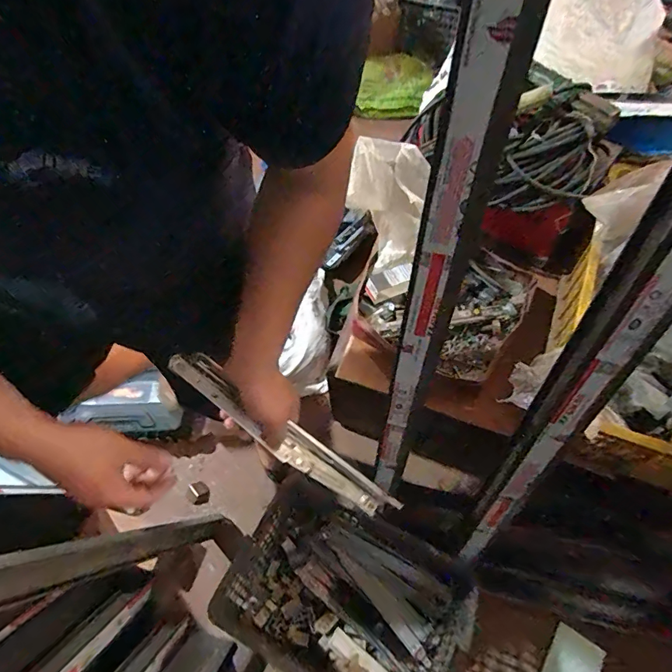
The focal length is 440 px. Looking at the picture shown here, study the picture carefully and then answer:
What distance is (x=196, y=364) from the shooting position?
1.843 ft

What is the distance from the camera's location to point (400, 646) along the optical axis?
3.106ft

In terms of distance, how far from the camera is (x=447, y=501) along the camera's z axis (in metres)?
1.19

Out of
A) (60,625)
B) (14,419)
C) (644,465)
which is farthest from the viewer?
(60,625)

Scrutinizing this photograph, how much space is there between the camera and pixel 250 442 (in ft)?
4.11

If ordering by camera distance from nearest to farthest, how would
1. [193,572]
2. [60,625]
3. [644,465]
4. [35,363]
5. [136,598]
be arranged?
[35,363] → [644,465] → [60,625] → [136,598] → [193,572]

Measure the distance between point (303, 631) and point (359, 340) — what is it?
659 millimetres

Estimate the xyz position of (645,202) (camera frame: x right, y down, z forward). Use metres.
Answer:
(0.502, -0.218, 0.714)

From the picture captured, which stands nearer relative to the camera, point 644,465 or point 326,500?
point 644,465

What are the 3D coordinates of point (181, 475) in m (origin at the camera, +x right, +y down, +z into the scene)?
(-0.427, 0.381, 1.203)

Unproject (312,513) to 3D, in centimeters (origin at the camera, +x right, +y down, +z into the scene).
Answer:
(-6.0, 43.8, 109.3)

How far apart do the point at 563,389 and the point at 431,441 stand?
0.64m

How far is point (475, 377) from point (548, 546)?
541 mm

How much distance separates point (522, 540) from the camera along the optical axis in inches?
43.78

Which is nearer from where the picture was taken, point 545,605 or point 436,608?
point 436,608

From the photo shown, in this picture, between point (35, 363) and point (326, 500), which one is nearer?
point (35, 363)

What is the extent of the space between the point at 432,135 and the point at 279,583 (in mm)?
1062

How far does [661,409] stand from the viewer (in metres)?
0.76

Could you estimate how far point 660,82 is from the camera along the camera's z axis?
4.304 feet

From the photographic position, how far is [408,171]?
0.86m

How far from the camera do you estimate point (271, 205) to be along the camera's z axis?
1.460 feet

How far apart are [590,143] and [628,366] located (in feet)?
1.76

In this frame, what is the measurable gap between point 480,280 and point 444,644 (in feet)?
2.55
